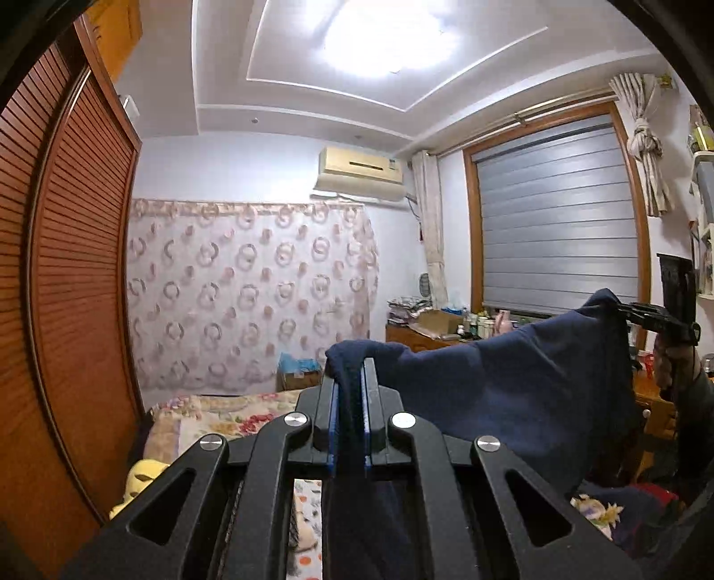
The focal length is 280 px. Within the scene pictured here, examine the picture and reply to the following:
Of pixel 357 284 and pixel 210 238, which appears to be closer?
pixel 210 238

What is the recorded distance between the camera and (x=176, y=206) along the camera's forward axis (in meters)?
1.78

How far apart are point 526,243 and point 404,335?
134.3cm

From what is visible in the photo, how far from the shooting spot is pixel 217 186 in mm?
1933

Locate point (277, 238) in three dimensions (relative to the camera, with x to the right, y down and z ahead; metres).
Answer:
(-0.603, -0.514, 2.204)

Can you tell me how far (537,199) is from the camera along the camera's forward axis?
64.05 inches

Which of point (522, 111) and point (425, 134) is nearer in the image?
point (522, 111)

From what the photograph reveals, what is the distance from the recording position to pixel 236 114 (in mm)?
1703

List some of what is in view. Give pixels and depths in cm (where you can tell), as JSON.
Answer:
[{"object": "dark navy fleece garment", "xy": [527, 384]}, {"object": "ring-patterned curtain", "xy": [250, 295]}, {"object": "floral-sheeted bed", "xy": [214, 415], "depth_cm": 123.5}]

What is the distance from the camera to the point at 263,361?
221.5 cm

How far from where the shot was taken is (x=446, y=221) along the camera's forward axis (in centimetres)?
249.1

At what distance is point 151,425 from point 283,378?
1.21 meters

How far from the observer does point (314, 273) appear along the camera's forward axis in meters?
2.37

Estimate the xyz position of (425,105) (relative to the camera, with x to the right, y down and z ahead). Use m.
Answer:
(0.606, -1.561, 1.736)

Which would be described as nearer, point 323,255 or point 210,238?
point 210,238

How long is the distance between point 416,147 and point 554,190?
1.44 m

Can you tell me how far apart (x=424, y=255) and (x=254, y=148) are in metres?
2.00

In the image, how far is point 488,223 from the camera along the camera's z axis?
210.8 centimetres
